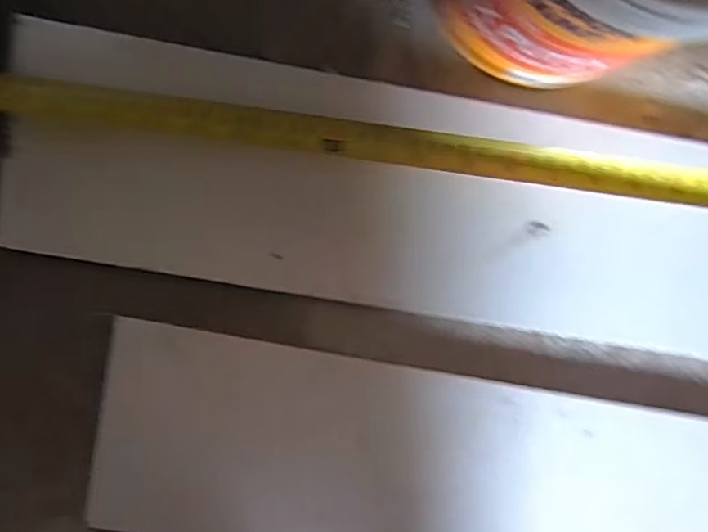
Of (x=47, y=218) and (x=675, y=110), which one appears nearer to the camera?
(x=47, y=218)

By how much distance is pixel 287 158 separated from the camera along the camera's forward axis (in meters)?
0.374

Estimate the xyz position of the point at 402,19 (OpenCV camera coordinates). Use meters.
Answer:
(0.029, -0.152, 0.362)

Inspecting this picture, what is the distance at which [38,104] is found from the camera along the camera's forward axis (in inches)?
12.45

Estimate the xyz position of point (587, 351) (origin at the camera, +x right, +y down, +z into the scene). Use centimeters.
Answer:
(15.7, 5.8, 40.3)

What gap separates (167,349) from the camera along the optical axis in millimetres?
356

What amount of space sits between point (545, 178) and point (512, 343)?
0.112 m

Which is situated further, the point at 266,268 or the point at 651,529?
the point at 651,529

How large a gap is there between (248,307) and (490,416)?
174 millimetres

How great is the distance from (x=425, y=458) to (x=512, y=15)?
27.3 centimetres

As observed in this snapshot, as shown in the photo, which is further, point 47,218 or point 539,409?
point 539,409

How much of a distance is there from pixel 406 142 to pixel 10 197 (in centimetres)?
23.9

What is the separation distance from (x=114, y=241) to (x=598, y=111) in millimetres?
317

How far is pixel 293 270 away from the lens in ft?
1.247

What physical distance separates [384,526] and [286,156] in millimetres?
259

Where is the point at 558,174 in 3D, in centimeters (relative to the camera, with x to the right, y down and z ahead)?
(11.8, -5.3, 34.5)

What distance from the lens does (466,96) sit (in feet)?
1.239

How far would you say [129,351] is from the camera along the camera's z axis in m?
0.352

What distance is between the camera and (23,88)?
0.311 metres

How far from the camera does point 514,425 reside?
39.1 cm

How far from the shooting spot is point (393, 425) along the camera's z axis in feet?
1.271
